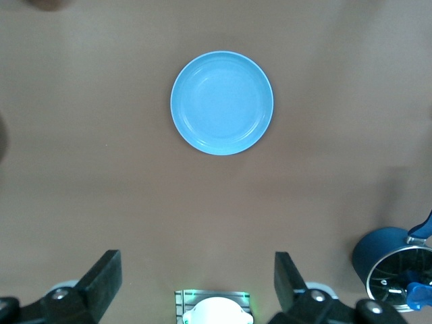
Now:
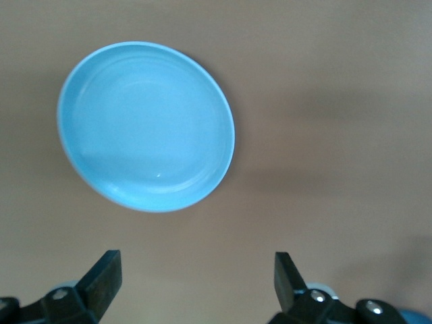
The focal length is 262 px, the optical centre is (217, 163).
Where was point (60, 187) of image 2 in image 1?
[159, 146]
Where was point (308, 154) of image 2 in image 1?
[315, 114]
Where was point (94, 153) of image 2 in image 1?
[186, 120]
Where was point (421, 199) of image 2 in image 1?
[388, 140]
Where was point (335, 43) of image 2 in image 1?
[325, 48]
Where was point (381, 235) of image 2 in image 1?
[367, 168]
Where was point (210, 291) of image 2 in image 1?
[255, 222]
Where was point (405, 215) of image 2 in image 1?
[380, 152]
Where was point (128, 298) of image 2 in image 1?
[196, 232]
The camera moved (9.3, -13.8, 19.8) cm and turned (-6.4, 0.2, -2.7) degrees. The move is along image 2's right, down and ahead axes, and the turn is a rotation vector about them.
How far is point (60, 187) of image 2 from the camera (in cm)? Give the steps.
Same point in image 1: (159, 146)
Lens distortion: small
Without the rotation = (159, 146) rotated by (6.4, -0.2, 2.7) degrees = (159, 113)
Parallax in x = 159 - 60 = 99 px
Pixels from centre = 159 - 217 = -58 px
Depth = (focal length · move right - pixels from centre · move ahead) / parallax = (262 · 9.3 - (-58) · 19.8) / 99 = (2436.6 - (-1148.4)) / 99 = 3585 / 99 = 36.2 cm
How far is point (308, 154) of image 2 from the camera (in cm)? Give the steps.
Same point in image 1: (315, 114)
Lens distortion: small
Without the rotation = (315, 114) rotated by (6.4, -0.2, 2.7) degrees = (320, 88)
Parallax in y = 88 - 154 = -66 px
Pixels from centre = 88 - 163 = -75 px
Depth = (focal length · move down - pixels from centre · move ahead) / parallax = (262 · (-13.8) - (-75) · 19.8) / (-66) = (-3615.6 - (-1485)) / (-66) = -2130.6 / (-66) = 32.3 cm
